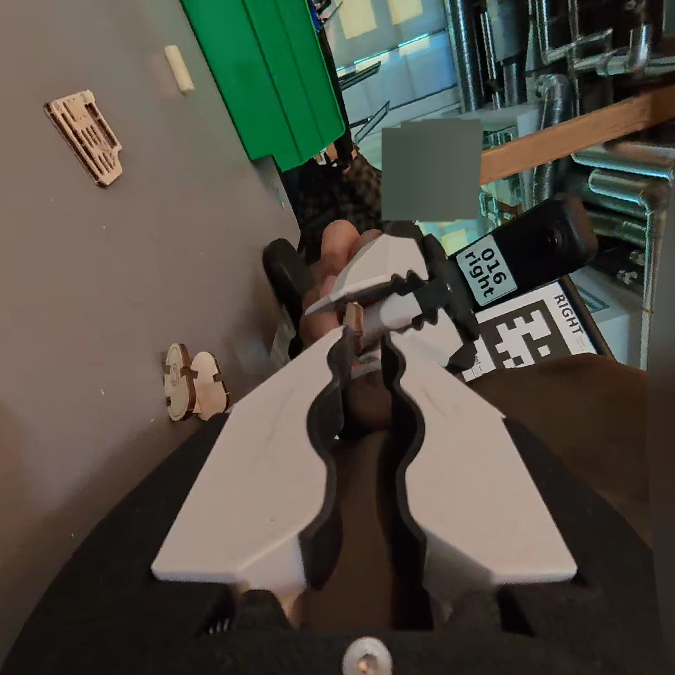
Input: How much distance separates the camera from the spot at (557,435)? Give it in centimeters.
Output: About 29.9 centimeters
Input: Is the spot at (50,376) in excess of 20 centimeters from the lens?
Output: No
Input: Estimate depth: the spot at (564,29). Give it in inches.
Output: About 148.4 inches
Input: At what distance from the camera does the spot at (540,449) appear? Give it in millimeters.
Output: About 81 millimeters
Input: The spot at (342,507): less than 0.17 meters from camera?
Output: No
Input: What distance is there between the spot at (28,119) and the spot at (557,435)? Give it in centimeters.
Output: About 33.3 centimeters
